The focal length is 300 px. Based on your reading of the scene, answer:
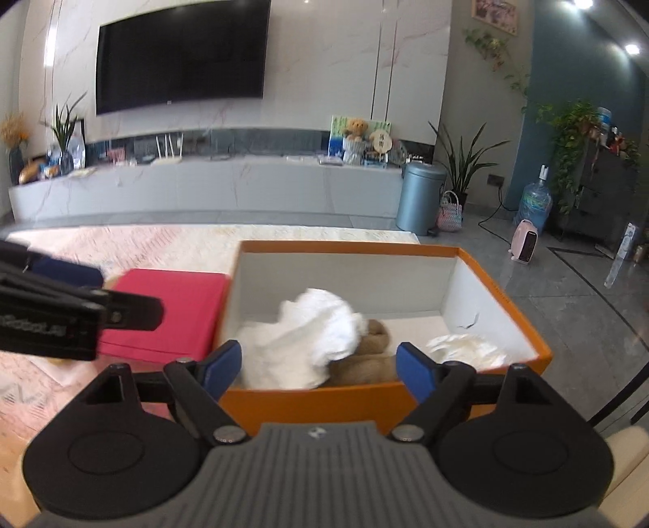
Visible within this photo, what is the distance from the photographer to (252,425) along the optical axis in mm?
187

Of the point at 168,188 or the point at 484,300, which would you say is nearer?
the point at 484,300

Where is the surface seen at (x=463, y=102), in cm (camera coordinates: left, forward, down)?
(-100.9, 173.0, -120.6)

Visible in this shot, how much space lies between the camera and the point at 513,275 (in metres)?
1.427

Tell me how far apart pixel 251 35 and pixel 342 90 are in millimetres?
685

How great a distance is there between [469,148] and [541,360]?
7.045 ft

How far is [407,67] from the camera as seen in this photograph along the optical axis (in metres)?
1.600

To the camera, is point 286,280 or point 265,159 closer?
point 286,280

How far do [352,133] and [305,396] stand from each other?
6.023ft

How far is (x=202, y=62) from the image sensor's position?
4.663ft

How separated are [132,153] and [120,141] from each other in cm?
14.9

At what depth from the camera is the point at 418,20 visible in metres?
1.403

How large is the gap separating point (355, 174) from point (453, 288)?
4.827 feet

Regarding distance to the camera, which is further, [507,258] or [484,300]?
[507,258]

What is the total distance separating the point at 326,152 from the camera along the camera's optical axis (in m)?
1.914

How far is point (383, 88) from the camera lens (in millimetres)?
1681

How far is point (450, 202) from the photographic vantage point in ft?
5.843

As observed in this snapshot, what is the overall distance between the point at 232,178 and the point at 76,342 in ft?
5.793

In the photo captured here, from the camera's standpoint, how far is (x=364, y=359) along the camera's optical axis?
0.250 m

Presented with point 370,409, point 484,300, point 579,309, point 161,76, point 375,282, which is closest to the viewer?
point 370,409

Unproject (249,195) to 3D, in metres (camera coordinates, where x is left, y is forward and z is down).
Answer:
(0.430, 1.769, -0.467)

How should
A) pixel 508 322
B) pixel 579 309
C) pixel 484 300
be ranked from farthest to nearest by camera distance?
pixel 579 309
pixel 484 300
pixel 508 322

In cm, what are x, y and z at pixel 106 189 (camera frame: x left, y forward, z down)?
(144.1, 163.2, -56.4)
